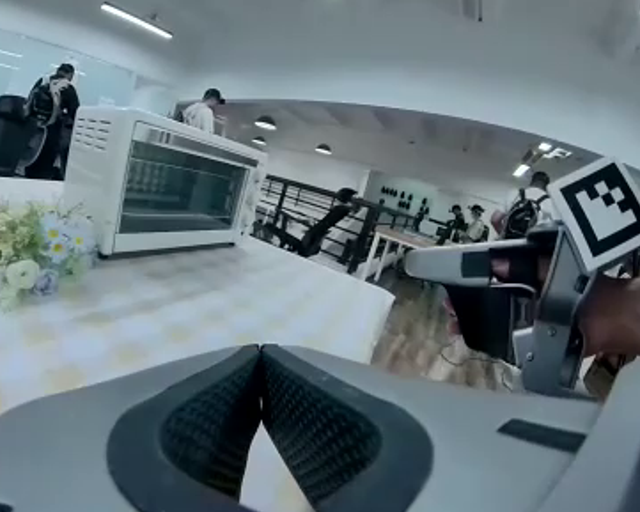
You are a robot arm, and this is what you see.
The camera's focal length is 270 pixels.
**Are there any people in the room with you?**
Yes, several in the background.

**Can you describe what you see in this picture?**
Past my closed gripper jaws, a white countertop oven and some flowers sit on a table with a checked cloth, while another gripper with a black-and-white marker is held up on the right and several people are in the large room behind.

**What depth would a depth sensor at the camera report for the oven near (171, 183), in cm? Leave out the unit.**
48

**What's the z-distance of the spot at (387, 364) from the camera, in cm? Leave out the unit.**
205

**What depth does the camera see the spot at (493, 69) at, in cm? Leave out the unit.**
257

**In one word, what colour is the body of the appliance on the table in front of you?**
White

